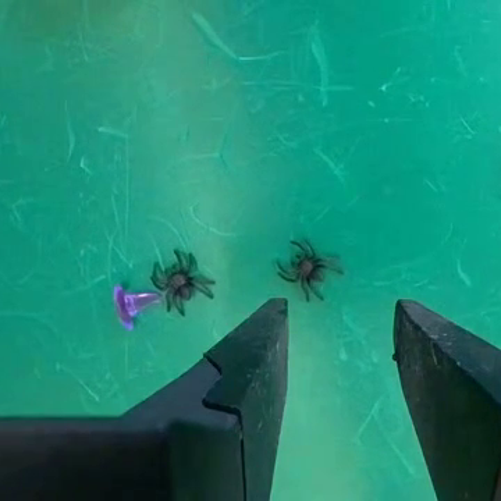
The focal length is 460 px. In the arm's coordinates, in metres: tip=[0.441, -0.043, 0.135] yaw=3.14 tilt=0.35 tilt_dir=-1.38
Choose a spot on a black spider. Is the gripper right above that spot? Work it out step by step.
Black spider: pixel (305, 267)
Going straight down, the gripper lands at: (346, 281)
Gap right in the picture ≈ -0.022 m
Gap up in the picture ≈ 0.007 m
Picture right, in the arm's axes = (cos(yaw), sin(yaw)) = (cos(3.14), sin(3.14)) = (-1.000, 0.002)
Picture up, in the arm's axes = (-sin(yaw), cos(yaw)) = (-0.002, -1.000)
Move = gap right × picture right + gap up × picture up = -0.022 × (-1.000, 0.002) + 0.007 × (-0.002, -1.000) = (0.022, -0.007) m
Goal = tip + move = (0.441, -0.043) + (0.022, -0.007) = (0.463, -0.050) m
Distance to move = √(0.022² + (-0.007)²) = 0.023 m
Lined up (within 0.02 m)? 0.023 ≥ 0.02, so no
